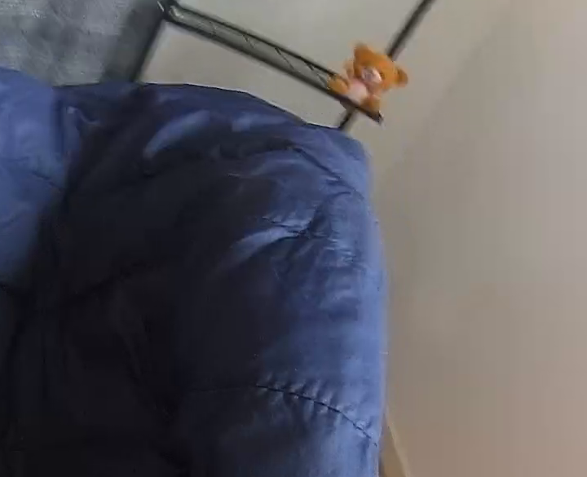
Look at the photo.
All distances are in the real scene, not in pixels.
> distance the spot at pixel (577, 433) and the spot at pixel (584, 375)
Approx. 8.9 cm
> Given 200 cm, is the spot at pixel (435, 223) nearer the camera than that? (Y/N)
Y
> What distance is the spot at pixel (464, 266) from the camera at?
Approx. 97.8 cm
